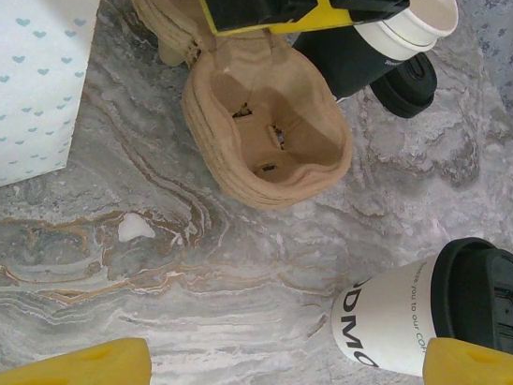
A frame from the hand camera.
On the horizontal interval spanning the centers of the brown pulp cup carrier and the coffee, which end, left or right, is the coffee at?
Right
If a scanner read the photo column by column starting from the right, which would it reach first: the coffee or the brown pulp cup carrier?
The coffee
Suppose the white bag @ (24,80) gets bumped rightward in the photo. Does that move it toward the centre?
Yes
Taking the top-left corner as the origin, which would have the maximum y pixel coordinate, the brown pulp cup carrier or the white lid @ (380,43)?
The brown pulp cup carrier
